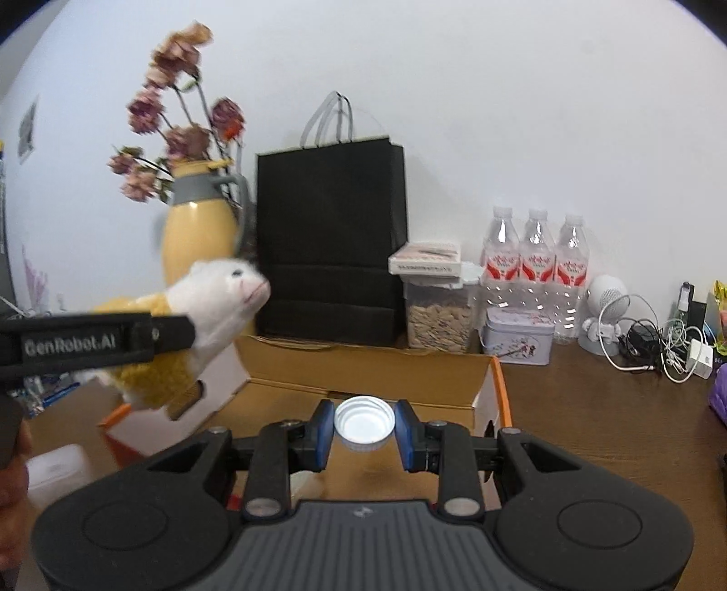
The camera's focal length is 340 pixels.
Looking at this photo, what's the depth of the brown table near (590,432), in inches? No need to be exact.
It's about 12 in away.
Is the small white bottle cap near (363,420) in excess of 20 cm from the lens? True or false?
False.
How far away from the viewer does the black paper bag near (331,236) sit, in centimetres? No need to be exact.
Around 52 cm.
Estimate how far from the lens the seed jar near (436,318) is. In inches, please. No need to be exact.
About 19 in.
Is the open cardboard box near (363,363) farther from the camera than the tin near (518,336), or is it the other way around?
It's the tin.
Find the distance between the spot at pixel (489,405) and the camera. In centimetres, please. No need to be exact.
Somewhere near 30 cm.
